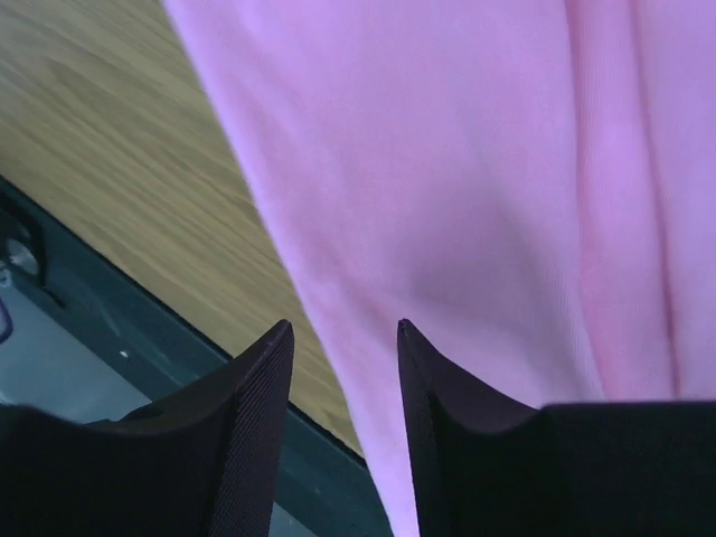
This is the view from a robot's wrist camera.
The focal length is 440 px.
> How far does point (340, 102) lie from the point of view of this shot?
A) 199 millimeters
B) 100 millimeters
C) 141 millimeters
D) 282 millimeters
C) 141 millimeters
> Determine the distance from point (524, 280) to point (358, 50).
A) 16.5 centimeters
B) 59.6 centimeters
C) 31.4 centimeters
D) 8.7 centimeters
D) 8.7 centimeters
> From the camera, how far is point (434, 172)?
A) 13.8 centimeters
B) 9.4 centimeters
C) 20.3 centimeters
A) 13.8 centimeters
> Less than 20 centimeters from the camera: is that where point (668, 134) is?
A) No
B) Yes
B) Yes
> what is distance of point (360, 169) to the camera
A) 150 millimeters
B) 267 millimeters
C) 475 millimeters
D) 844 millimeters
A) 150 millimeters
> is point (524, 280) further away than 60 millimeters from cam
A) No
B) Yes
B) Yes
